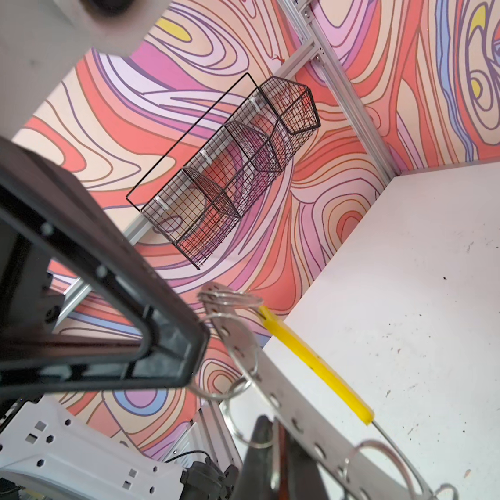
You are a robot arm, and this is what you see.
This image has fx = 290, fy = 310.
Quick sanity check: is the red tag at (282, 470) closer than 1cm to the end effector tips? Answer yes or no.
no
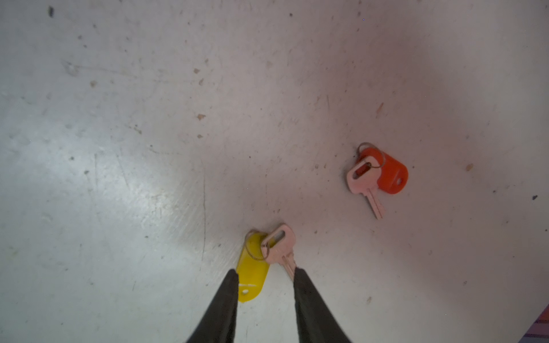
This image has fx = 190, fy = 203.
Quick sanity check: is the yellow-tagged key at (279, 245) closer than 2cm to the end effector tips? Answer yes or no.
no
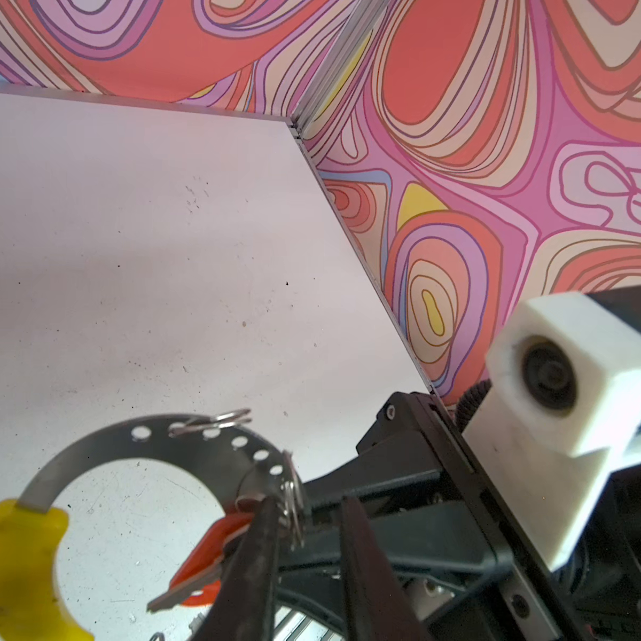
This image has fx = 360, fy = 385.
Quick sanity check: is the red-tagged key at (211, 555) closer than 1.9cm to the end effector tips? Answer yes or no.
no
